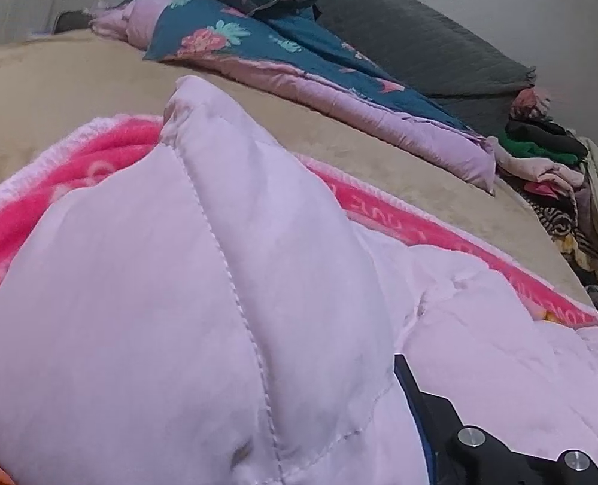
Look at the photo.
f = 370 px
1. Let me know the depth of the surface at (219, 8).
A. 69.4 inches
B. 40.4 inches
B. 40.4 inches
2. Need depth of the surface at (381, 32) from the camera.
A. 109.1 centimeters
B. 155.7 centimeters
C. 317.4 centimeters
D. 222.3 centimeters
B. 155.7 centimeters
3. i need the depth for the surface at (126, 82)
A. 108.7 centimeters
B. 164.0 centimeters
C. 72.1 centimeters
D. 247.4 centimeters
C. 72.1 centimeters
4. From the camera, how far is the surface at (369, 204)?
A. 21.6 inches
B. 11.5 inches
A. 21.6 inches
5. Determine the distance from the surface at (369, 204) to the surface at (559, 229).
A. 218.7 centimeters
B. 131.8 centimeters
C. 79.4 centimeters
B. 131.8 centimeters
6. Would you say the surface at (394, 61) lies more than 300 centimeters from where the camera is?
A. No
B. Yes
A. No
